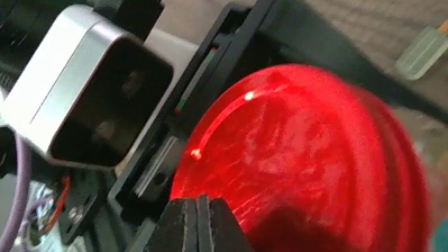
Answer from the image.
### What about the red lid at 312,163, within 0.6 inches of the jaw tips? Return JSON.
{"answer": false}

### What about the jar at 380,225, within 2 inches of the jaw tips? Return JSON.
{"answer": true}

